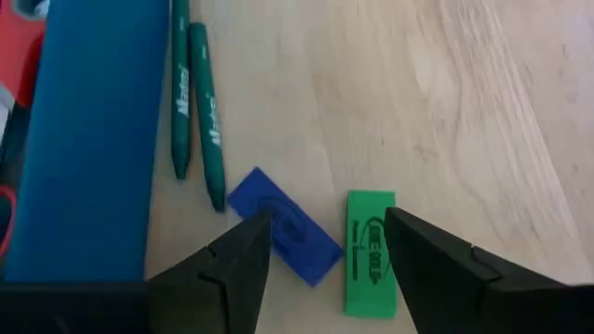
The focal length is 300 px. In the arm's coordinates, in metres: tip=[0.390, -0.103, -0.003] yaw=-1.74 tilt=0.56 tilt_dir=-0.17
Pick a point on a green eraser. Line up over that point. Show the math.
Green eraser: pixel (368, 250)
Going straight down, the gripper lands at: (326, 220)
Gap right in the picture ~ 0.015 m
Gap up in the picture ~ -0.011 m
Picture right, in the arm's axes = (cos(yaw), sin(yaw)) = (cos(-1.74), sin(-1.74)) = (-0.168, -0.986)
Picture up, in the arm's axes = (-sin(yaw), cos(yaw)) = (0.986, -0.168)
Move = gap right * picture right + gap up * picture up = 0.015 * (-0.168, -0.986) + (-0.011) * (0.986, -0.168) = (-0.013, -0.013) m
Target = tip + move = (0.390, -0.103) + (-0.013, -0.013) = (0.377, -0.116) m
Length of the move = sqrt((-0.013)**2 + (-0.013)**2) = 0.018 m
Lined up already (within 0.02 m)? 0.018 < 0.02, so yes
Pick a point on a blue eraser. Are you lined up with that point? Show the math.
Blue eraser: pixel (282, 227)
Going straight down, the gripper lands at: (326, 220)
Gap right in the picture ~ -0.017 m
Gap up in the picture ~ -0.003 m
Picture right, in the arm's axes = (cos(yaw), sin(yaw)) = (cos(-1.74), sin(-1.74)) = (-0.168, -0.986)
Picture up, in the arm's axes = (-sin(yaw), cos(yaw)) = (0.986, -0.168)
Move = gap right * picture right + gap up * picture up = -0.017 * (-0.168, -0.986) + (-0.003) * (0.986, -0.168) = (0.000, 0.017) m
Target = tip + move = (0.390, -0.103) + (0.000, 0.017) = (0.390, -0.086) m
Length of the move = sqrt(0.000**2 + 0.017**2) = 0.017 m
Lined up (within 0.02 m)? 0.017 < 0.02, so yes
